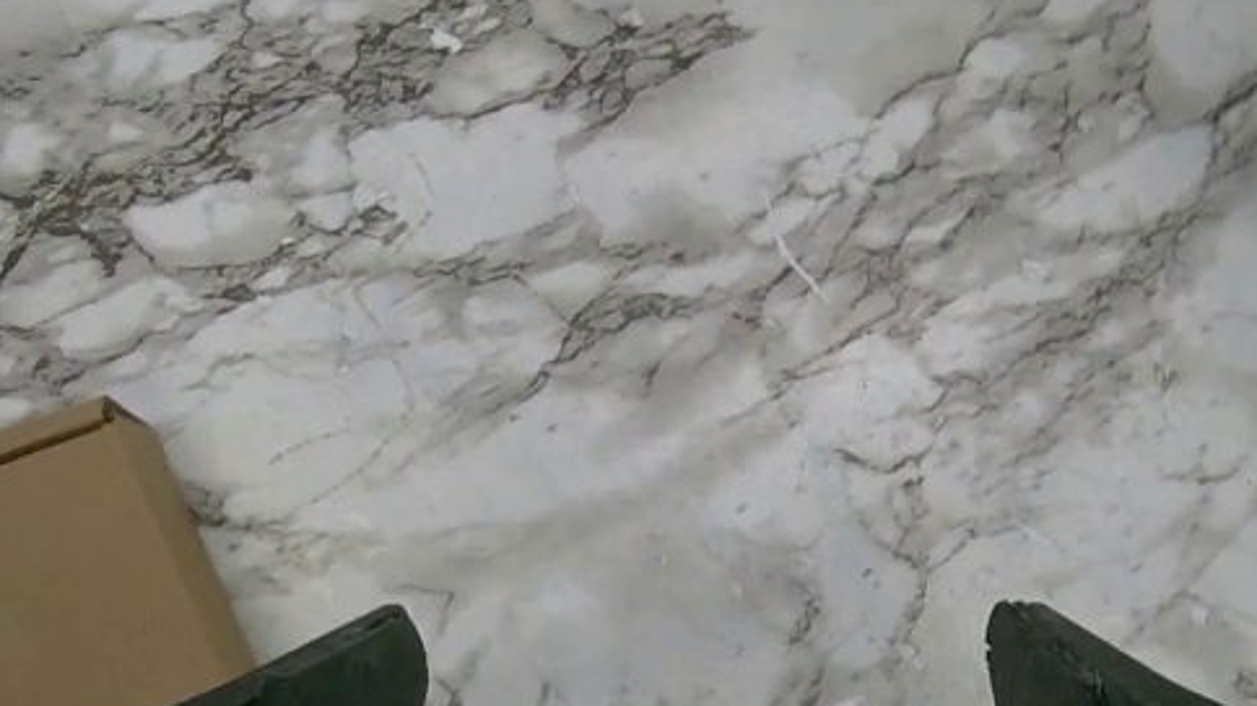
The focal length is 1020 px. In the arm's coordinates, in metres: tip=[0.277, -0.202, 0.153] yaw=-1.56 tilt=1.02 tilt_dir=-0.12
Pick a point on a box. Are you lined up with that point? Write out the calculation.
Box: pixel (74, 613)
Spot straight below the gripper: (622, 629)
Offset right in the picture ≈ -0.125 m
Offset up in the picture ≈ 0.003 m
Picture right, in the arm's axes = (cos(yaw), sin(yaw)) = (cos(-1.56), sin(-1.56)) = (0.011, -1.000)
Picture up, in the arm's axes = (-sin(yaw), cos(yaw)) = (1.000, 0.011)
Move = offset right × picture right + offset up × picture up = -0.125 × (0.011, -1.000) + 0.003 × (1.000, 0.011) = (0.002, 0.125) m
Goal = tip + move = (0.277, -0.202) + (0.002, 0.125) = (0.279, -0.077) m
Distance to move = √(0.002² + 0.125²) = 0.125 m
Lined up (within 0.02 m)? 0.125 ≥ 0.02, so no
